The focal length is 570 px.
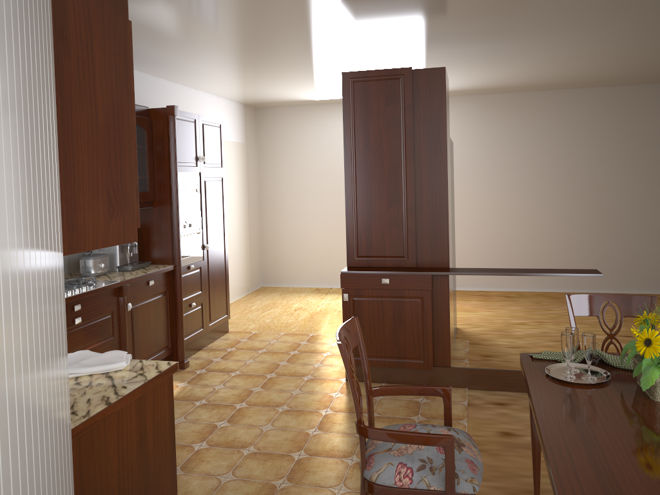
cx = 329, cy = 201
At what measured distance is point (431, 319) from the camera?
3829 mm

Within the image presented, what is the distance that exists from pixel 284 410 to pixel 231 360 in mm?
1145

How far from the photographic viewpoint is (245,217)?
737 centimetres

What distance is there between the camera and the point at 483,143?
7.11 metres

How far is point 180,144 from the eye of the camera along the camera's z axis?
458 cm

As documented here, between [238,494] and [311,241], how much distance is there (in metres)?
5.15

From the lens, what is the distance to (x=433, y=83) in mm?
3943

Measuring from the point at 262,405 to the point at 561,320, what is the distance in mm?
3351

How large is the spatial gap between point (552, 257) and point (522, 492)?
15.7 feet

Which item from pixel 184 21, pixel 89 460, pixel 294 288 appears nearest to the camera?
pixel 89 460

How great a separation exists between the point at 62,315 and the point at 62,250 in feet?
0.50

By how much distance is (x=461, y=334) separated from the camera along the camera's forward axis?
5.20 meters

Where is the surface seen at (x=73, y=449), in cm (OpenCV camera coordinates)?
(-66, 64, 148)

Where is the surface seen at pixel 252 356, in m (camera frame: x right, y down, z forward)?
(-0.64, 1.27, 4.68)

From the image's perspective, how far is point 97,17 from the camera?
1635 millimetres

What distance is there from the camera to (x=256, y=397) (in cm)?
379

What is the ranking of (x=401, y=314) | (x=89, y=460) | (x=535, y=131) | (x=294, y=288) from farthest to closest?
(x=294, y=288)
(x=535, y=131)
(x=401, y=314)
(x=89, y=460)

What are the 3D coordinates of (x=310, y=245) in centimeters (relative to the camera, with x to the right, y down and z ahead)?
(-27, 59, 771)

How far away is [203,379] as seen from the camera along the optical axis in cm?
416

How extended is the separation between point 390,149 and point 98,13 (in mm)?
2617

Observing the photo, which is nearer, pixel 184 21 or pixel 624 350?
pixel 624 350

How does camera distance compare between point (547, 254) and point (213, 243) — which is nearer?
point (213, 243)
